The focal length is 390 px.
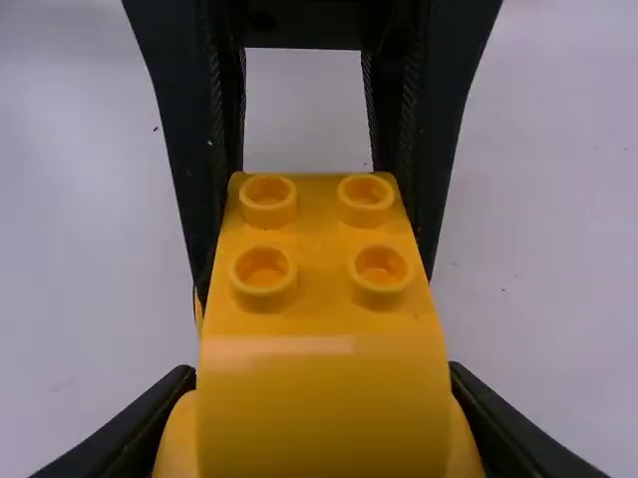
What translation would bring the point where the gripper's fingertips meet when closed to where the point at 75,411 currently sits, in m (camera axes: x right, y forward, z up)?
(-0.065, 0.007, -0.009)

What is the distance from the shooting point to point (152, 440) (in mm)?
63

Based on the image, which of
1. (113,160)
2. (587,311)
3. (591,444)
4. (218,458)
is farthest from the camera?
(113,160)

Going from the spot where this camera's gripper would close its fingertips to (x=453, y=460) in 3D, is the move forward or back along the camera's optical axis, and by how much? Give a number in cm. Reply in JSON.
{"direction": "back", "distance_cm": 3.1}

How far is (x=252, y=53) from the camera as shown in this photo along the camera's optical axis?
253mm

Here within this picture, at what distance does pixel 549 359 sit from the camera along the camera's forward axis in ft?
0.372

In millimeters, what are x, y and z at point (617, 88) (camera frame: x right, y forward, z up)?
(176, 229, 92)

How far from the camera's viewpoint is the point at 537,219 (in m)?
0.153

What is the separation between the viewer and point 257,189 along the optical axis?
0.081m

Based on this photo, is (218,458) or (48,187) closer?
(218,458)

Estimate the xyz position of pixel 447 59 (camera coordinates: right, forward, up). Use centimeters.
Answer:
(2.1, 6.6, 3.1)

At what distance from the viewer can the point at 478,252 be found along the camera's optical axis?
141 millimetres

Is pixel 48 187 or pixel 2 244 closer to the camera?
pixel 2 244

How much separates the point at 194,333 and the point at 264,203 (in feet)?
0.191

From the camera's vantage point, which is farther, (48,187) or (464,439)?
(48,187)

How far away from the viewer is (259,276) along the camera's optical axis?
7.0cm

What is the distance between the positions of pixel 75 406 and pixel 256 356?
0.075 meters

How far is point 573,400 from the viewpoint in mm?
106

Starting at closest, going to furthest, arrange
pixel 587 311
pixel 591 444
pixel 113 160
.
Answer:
1. pixel 591 444
2. pixel 587 311
3. pixel 113 160

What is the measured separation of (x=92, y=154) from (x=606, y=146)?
0.243 metres

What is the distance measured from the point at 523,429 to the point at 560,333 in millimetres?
71

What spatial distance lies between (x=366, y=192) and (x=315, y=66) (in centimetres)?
18.7

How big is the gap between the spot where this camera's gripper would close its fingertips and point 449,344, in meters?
0.044

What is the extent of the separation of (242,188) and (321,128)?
0.125 meters

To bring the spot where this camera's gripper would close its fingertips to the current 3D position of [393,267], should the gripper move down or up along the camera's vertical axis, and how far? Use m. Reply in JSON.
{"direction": "up", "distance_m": 0.031}

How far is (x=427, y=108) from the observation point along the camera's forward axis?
0.221ft

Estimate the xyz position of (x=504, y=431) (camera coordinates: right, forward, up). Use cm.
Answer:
(2.9, 6.1, -3.0)
